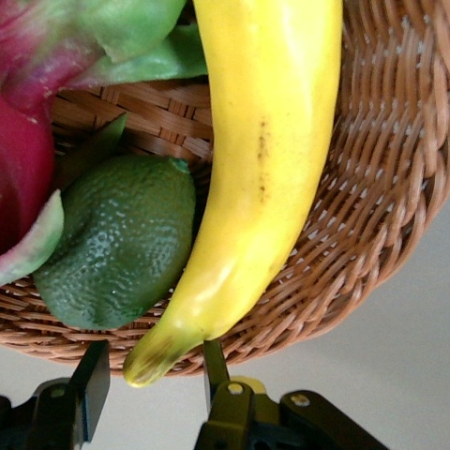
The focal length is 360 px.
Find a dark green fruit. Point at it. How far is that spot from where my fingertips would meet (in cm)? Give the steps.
Where the fingertips would meet: pixel (154, 358), depth ≈ 16.4 cm
Dark green fruit: pixel (120, 238), depth ≈ 13.9 cm
Ahead = object depth − fingertip depth = 13.9 − 16.4 = -2.5 cm
Right of the fingertips ≈ -1.1 cm
Down from the fingertips ≈ -5.5 cm
Straight-line distance = √(ahead² + right² + down²) = √((-2.5)² + (-1.1)² + (-5.5)²) = 6.1 cm
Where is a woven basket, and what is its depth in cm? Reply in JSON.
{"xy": [382, 187], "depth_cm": 12.9}
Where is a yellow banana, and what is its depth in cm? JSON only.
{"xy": [261, 169], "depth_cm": 11.9}
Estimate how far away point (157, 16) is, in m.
0.106
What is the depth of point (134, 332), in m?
0.184
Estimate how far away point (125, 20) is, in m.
0.106
